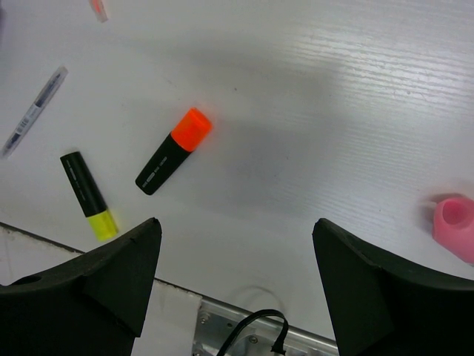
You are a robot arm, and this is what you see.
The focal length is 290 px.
### If a hook dragged the yellow-capped highlighter @ (87, 194) horizontally until it lined up with the picture's centre, would it move left or right?
Right

### If the orange-capped highlighter @ (195, 126) were pulled directly toward the yellow-capped highlighter @ (87, 194), would it move to the right or left in the image?
Left

